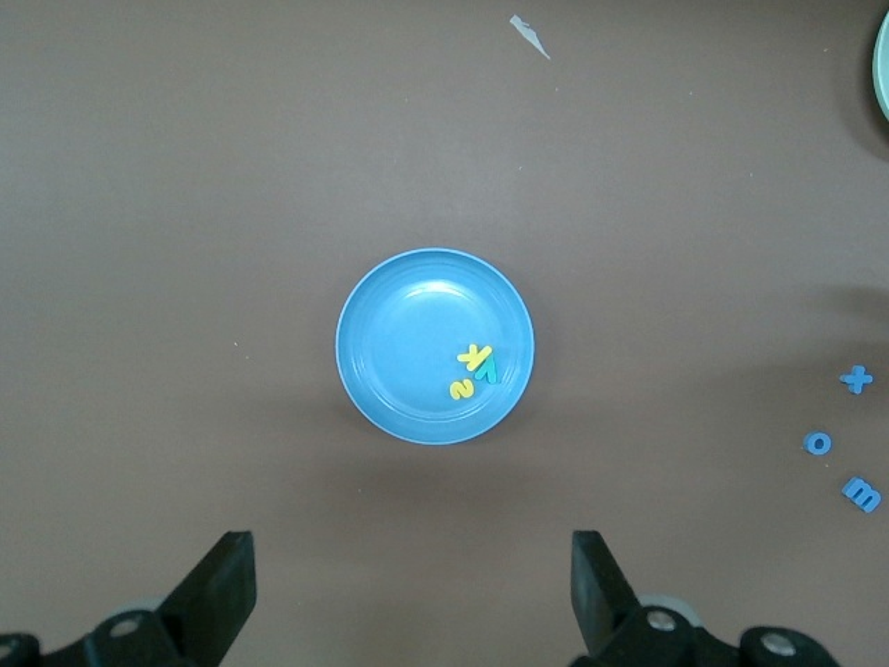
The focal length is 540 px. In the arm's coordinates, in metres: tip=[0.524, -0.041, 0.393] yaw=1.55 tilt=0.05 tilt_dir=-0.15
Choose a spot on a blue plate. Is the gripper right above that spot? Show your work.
Blue plate: pixel (434, 332)
Going straight down, the gripper lands at: (441, 347)
Offset right in the image: about -0.007 m
Offset up in the image: about 0.015 m
Image right, in the arm's axes = (cos(yaw), sin(yaw)) = (cos(1.55), sin(1.55)) = (0.021, 1.000)
Image up, in the arm's axes = (-sin(yaw), cos(yaw)) = (-1.000, 0.021)
Move = offset right * image right + offset up * image up = -0.007 * (0.021, 1.000) + 0.015 * (-1.000, 0.021) = (-0.015, -0.007) m
New position = tip + move = (0.524, -0.041) + (-0.015, -0.007) = (0.509, -0.048) m
Length of the move = sqrt((-0.015)^2 + (-0.007)^2) = 0.017 m
Lined up (within 0.02 m)? 0.017 < 0.02, so yes
